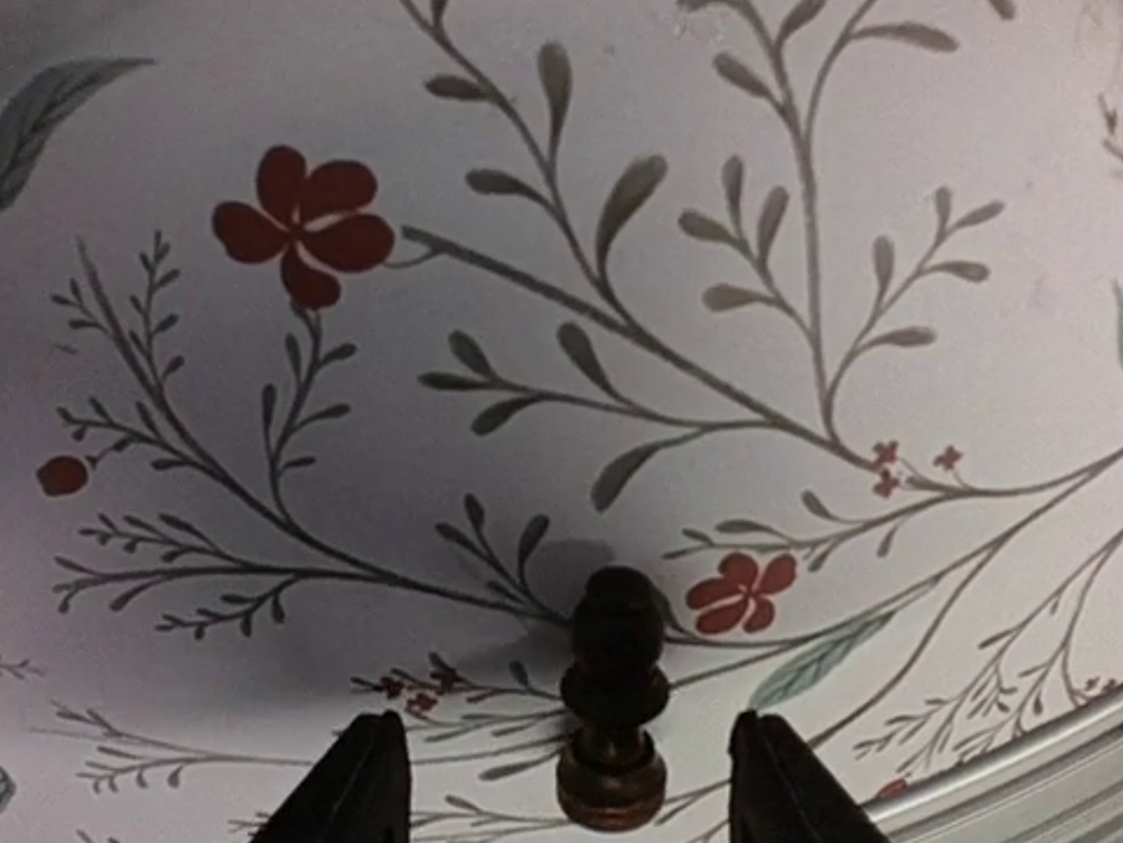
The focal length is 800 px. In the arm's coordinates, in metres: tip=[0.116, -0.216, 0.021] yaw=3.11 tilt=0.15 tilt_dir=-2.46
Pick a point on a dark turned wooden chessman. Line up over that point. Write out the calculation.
Dark turned wooden chessman: at (612, 774)
Spot straight below the gripper: (562, 700)
Gap right in the picture ≈ 0.006 m
Gap up in the picture ≈ -0.015 m
Picture right, in the arm's axes = (cos(yaw), sin(yaw)) = (cos(3.11), sin(3.11)) = (-1.000, 0.032)
Picture up, in the arm's axes = (-sin(yaw), cos(yaw)) = (-0.032, -1.000)
Move = gap right × picture right + gap up × picture up = 0.006 × (-1.000, 0.032) + (-0.015) × (-0.032, -1.000) = (-0.006, 0.015) m
Goal = tip + move = (0.116, -0.216) + (-0.006, 0.015) = (0.110, -0.201) m
Length of the move = √((-0.006)² + 0.015²) = 0.016 m
Lined up before the move (within 0.02 m)? 0.016 < 0.02, so yes
